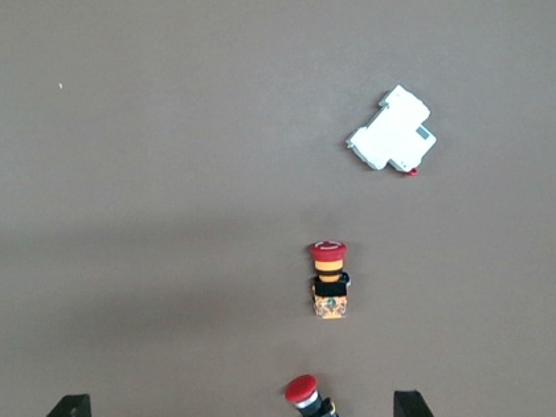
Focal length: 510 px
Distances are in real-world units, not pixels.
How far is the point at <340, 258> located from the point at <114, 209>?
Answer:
25 centimetres
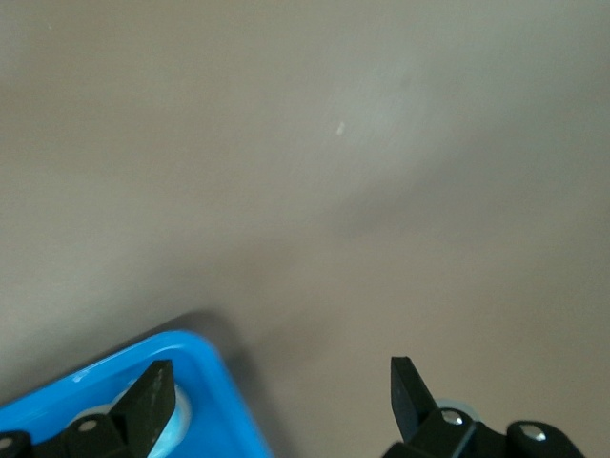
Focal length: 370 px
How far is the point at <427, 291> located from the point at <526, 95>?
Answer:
20 centimetres
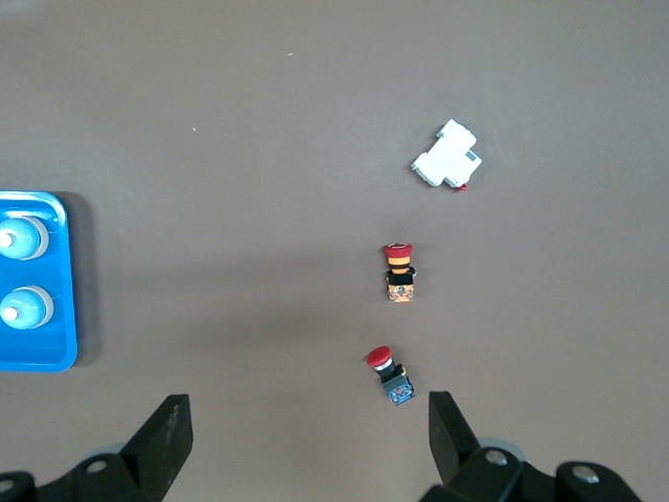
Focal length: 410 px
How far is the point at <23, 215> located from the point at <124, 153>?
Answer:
18 centimetres
